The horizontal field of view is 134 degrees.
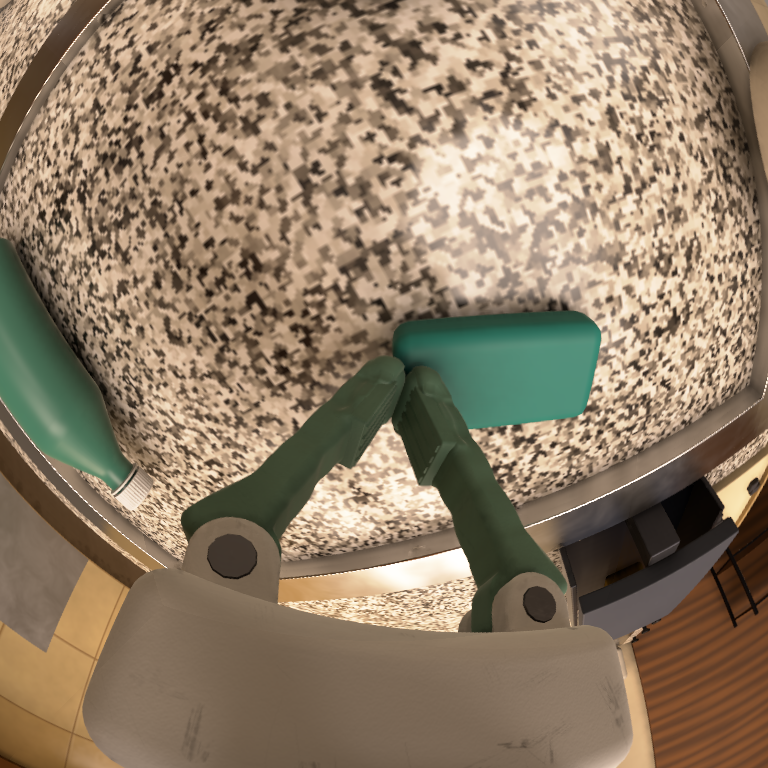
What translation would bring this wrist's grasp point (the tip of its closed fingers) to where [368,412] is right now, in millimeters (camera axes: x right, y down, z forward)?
(-11, 6, -37)

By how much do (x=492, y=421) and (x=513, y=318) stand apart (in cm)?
4.7

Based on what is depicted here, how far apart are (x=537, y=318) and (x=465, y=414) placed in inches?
2.07

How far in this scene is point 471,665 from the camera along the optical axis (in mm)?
33

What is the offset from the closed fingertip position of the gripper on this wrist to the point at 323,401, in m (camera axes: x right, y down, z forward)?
(-0.038, 0.007, 0.037)

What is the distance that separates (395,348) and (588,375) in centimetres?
8.8

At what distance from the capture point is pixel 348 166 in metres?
0.110

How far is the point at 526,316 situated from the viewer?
0.426ft

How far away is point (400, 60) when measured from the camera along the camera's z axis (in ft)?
0.275

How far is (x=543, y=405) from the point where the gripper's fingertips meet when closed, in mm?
67

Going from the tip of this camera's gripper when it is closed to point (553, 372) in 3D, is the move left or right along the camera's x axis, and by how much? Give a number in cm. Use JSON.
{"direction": "right", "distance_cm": 6.7}

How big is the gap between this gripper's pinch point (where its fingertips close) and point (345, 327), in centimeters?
4.0

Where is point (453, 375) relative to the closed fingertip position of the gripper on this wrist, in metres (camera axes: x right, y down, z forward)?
(0.022, -0.006, -0.005)

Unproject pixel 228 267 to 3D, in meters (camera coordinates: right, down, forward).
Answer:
(-0.072, -0.054, 0.134)

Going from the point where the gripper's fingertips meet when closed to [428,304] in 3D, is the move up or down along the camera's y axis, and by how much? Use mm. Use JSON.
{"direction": "up", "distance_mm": 38}

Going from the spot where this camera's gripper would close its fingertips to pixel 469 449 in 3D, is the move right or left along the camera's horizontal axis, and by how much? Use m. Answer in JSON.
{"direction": "right", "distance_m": 0.021}

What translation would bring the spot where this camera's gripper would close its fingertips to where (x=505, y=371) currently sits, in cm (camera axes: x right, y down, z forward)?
(4.4, -0.7, -0.7)

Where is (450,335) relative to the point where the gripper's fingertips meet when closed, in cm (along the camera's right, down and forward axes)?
(2.0, -2.1, -1.0)

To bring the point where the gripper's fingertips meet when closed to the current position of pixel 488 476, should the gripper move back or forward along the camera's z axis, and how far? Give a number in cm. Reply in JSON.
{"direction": "back", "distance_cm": 4.4}

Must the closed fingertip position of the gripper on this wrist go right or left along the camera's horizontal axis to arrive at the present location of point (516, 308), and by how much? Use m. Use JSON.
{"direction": "right", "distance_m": 0.055}
